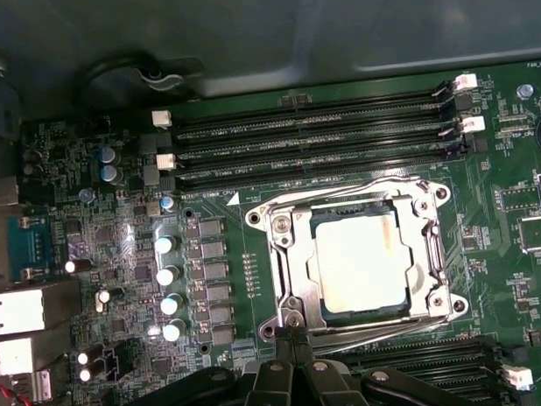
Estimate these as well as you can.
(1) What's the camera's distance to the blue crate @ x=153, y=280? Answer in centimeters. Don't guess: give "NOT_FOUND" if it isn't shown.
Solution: NOT_FOUND
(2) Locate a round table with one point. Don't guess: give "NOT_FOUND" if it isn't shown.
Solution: NOT_FOUND
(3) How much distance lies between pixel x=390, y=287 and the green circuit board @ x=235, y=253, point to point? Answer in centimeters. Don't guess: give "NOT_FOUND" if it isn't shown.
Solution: 7.6
